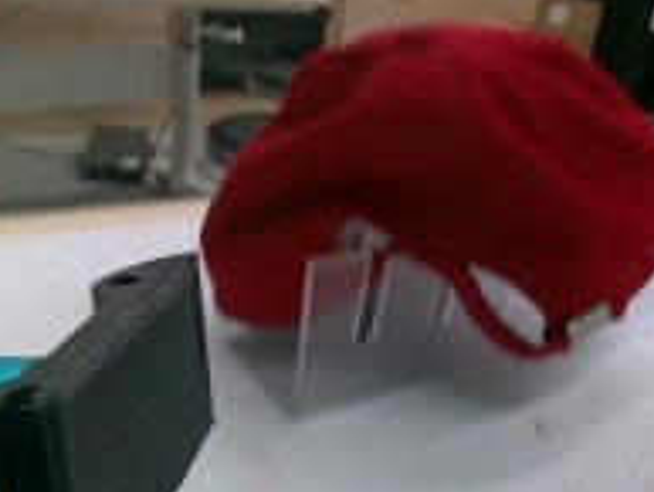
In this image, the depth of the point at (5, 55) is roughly 177 cm.
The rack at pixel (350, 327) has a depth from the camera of 28 cm.
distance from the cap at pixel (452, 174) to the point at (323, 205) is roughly 5 cm
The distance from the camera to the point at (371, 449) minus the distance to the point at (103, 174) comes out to -200 cm.
